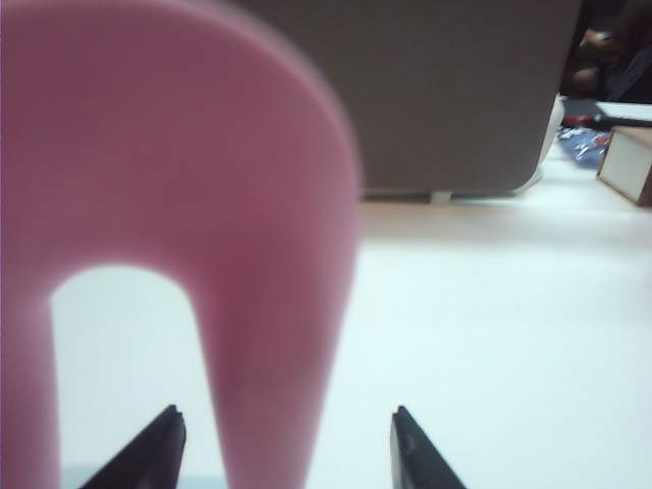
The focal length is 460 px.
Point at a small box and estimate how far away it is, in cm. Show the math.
Position in the image: (626, 168)
Endpoints: (625, 127), (625, 196)
Apparent size = 196 - 127 = 69 px
Physical size ≈ 9.3 cm
Depth = focal length × physical size / apparent size = 460 × 9.3 / 69 = 62.0 cm
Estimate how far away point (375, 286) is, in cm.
39.6
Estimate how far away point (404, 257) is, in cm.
44.6
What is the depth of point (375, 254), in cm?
44.9
